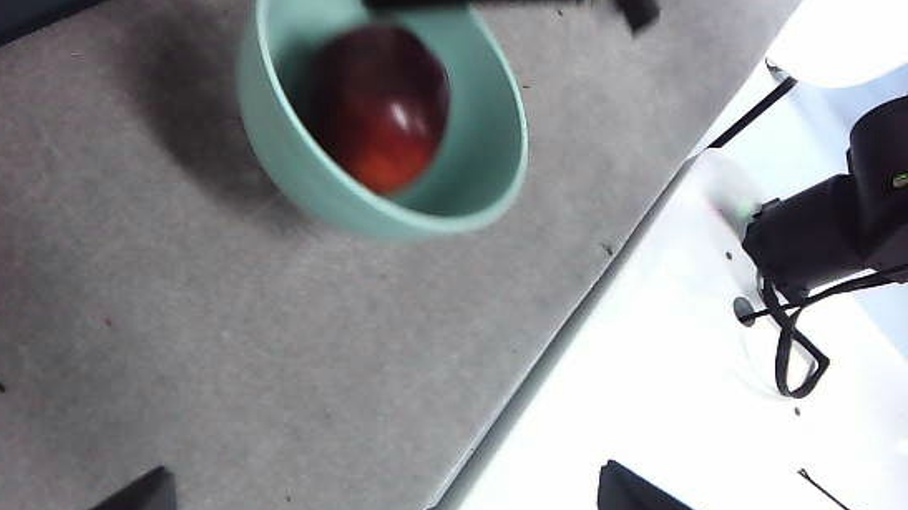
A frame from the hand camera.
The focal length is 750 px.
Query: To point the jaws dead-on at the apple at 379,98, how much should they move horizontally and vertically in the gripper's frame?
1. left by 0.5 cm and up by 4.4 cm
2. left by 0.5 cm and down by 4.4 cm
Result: 1.
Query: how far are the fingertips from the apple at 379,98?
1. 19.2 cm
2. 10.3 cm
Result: 1.
